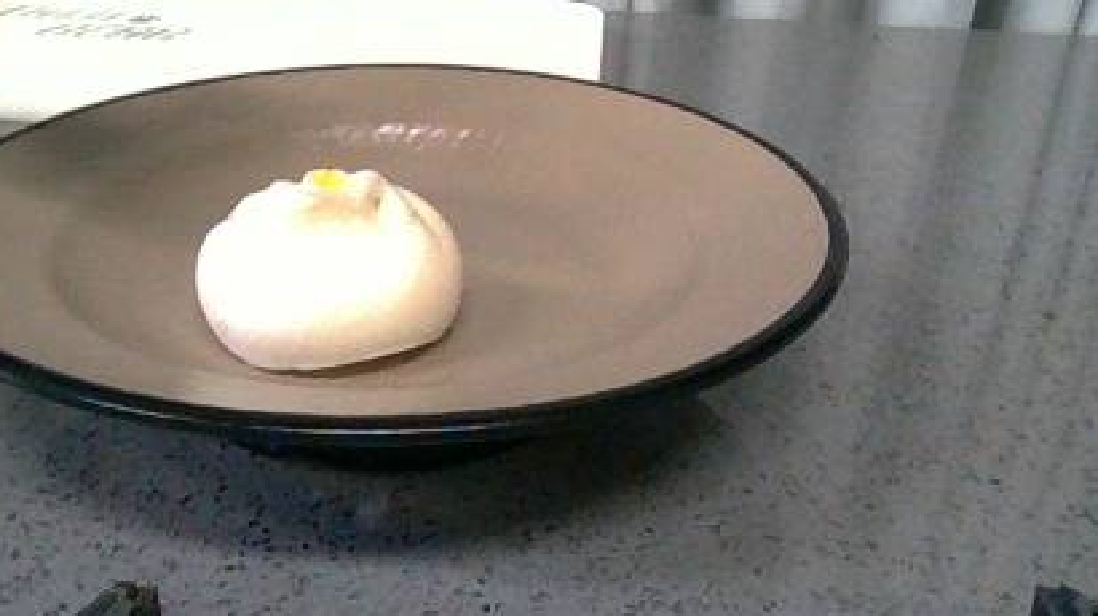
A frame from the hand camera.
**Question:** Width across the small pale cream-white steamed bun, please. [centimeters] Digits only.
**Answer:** 5.7

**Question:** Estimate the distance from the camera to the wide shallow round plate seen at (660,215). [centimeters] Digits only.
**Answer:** 29.2

